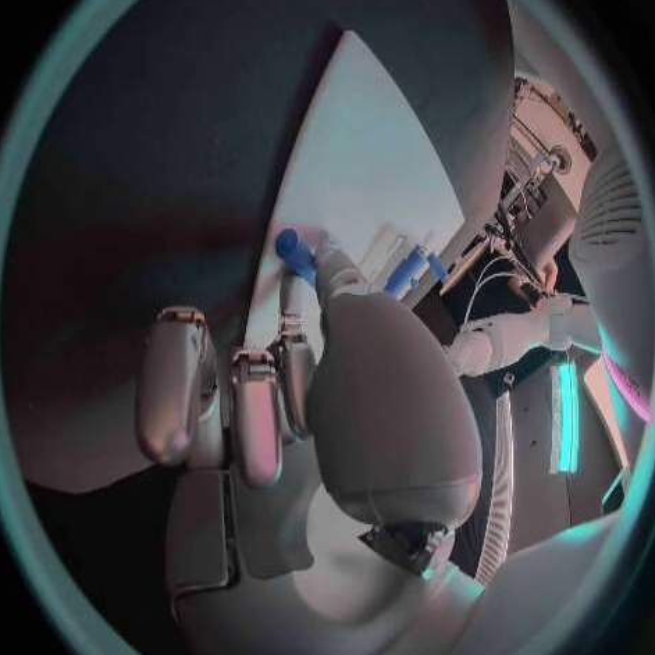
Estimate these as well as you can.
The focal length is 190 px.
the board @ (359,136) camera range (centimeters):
7.8
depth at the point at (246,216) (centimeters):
8.1
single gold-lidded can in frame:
no
